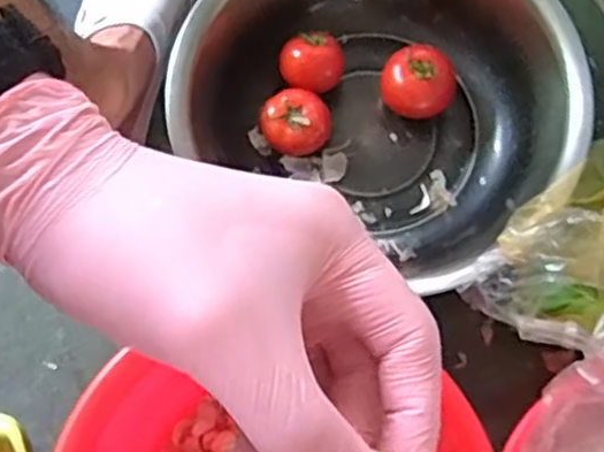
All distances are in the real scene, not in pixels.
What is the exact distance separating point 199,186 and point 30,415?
0.609 m

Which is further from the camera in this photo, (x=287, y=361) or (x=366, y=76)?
(x=366, y=76)

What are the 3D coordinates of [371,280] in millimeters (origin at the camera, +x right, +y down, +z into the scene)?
(20, 15, 226)

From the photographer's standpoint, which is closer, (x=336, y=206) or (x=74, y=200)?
(x=74, y=200)

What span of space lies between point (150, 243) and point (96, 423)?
0.474 meters

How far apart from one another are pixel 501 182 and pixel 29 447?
1.708 feet

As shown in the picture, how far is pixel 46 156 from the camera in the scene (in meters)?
0.209

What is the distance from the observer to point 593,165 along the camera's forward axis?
28.01 inches

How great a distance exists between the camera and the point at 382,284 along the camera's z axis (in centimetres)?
22.6

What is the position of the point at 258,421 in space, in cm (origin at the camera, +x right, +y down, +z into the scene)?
(-1.1, 4.8, 19.6)

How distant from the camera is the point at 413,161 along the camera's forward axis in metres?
0.800

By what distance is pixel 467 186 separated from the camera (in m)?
0.788

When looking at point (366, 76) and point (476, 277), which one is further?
point (366, 76)

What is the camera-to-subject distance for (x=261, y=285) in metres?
0.203

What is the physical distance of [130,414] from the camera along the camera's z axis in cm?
68.6

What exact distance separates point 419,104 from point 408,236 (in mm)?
132

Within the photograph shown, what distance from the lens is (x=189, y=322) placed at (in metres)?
0.194

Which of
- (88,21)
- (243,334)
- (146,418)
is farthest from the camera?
(88,21)

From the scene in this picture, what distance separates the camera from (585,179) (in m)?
0.704

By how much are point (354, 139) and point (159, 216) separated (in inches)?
24.03

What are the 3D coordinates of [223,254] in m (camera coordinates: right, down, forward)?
(-0.020, 0.007, 0.203)

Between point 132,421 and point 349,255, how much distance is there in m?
0.515

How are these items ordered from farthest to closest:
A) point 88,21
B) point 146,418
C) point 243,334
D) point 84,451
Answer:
point 88,21
point 146,418
point 84,451
point 243,334
